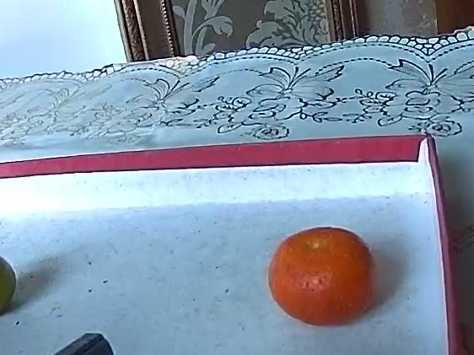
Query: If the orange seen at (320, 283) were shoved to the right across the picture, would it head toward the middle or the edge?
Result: the edge
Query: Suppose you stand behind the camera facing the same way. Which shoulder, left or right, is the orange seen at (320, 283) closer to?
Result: right
